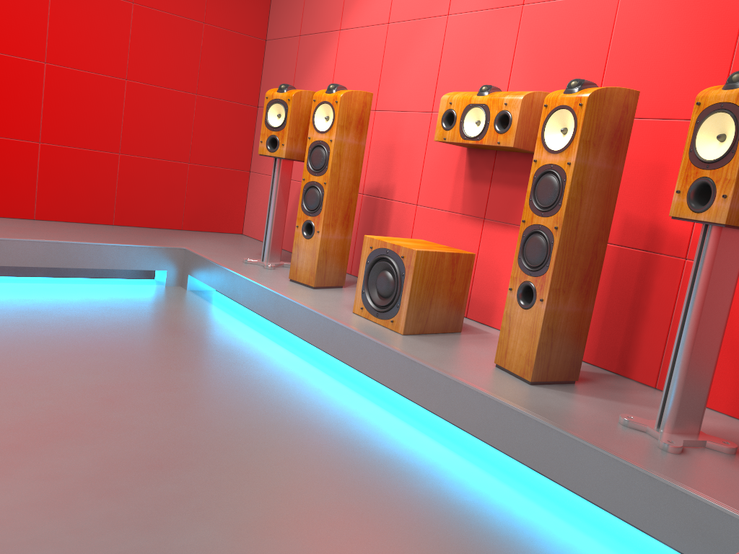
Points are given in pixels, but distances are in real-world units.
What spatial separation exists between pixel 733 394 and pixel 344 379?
4.83ft

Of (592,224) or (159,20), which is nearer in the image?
(592,224)

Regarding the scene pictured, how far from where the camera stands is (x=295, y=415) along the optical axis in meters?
2.28

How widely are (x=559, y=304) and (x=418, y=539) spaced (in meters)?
0.97

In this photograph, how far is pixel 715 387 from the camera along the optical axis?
2.25 meters

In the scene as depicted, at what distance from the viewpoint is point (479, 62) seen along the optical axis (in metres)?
3.16

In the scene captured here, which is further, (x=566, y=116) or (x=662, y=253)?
(x=662, y=253)

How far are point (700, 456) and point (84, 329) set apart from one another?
8.14 feet

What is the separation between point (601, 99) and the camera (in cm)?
209

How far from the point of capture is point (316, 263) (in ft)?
10.8

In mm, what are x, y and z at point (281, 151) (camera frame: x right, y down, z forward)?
(-501, -710, 3627)

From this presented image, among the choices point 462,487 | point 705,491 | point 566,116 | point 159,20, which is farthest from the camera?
point 159,20

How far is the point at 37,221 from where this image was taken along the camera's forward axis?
4.13 meters

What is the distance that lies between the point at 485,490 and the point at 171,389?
1174 mm

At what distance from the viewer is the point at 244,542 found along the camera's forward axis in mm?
1490

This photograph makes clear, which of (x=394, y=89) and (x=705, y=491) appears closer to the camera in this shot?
(x=705, y=491)

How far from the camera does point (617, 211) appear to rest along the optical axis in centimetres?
256

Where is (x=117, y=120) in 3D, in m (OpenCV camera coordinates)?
(-1.72, -1.07, 4.36)

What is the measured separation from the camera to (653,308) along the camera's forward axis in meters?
2.44

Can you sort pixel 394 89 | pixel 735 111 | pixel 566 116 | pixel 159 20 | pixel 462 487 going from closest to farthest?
pixel 735 111
pixel 462 487
pixel 566 116
pixel 394 89
pixel 159 20

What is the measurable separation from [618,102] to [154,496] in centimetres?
185

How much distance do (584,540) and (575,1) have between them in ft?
7.09

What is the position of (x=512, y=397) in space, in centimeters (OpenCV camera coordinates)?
(46, 39, 205)
